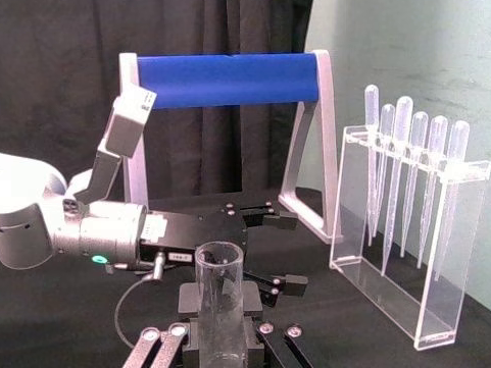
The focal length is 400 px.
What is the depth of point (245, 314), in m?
0.153
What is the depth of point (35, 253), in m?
0.367
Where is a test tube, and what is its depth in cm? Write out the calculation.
Location: (218, 259)
Edge pixels: (199, 310), (242, 308)
Size in pixels = sqrt((242 - 199)^2 + (310 - 308)^2) = 43 px
True size: about 1.6 cm
Depth = focal length * true size / size in pixels = 400 * 1.6 / 43 = 14.9 cm
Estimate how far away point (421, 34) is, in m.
0.865
